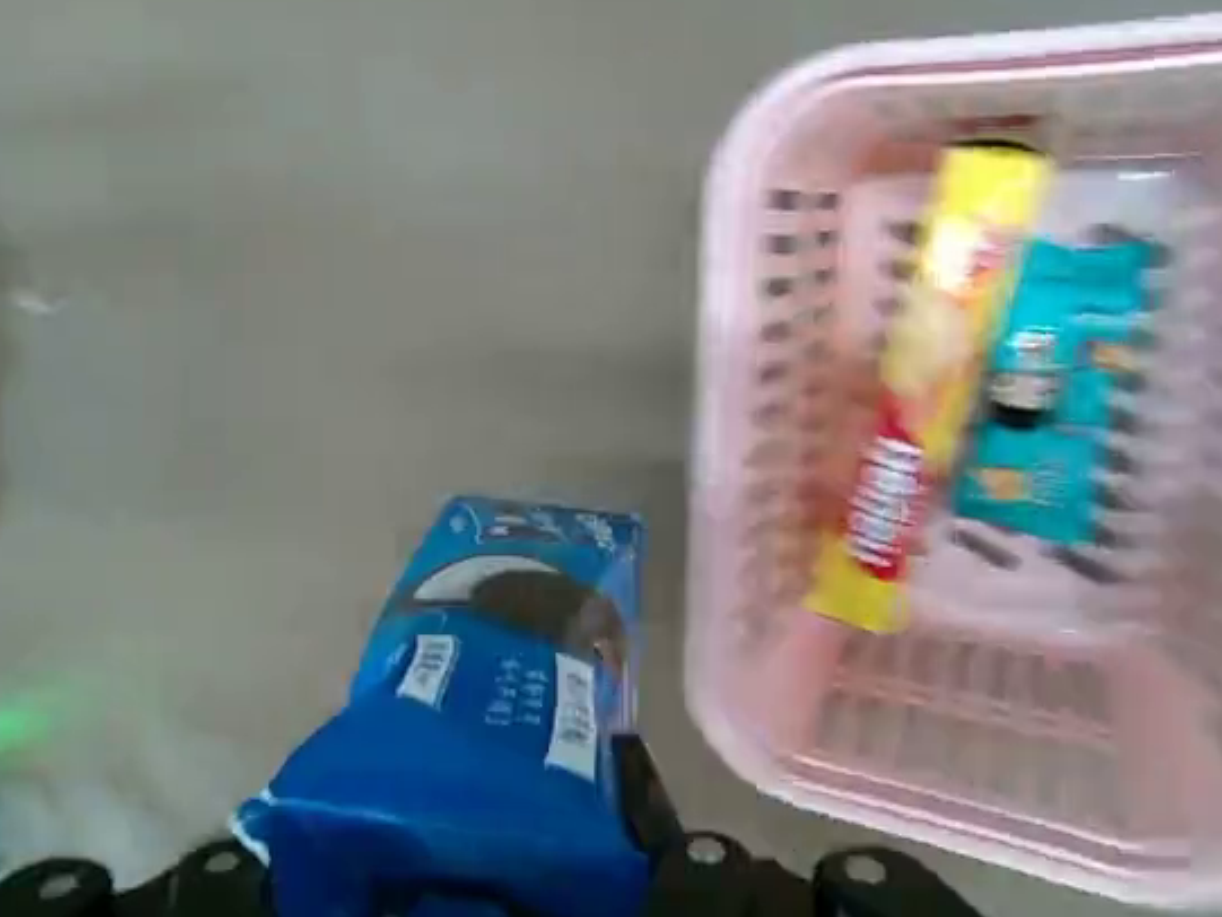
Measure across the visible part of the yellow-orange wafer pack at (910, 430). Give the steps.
Real size ≈ 19.5 cm
Edges: (848, 621), (1004, 144)
Size in pixels = sqrt((1004 - 848)^2 + (621 - 144)^2) = 502 px
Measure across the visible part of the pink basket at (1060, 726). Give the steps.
Real size ≈ 27.3 cm
Edges: (974, 37), (974, 854)
Size in pixels = 854 - 37 = 817 px
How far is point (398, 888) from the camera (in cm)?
11.1
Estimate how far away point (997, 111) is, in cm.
30.3
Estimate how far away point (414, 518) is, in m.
0.590
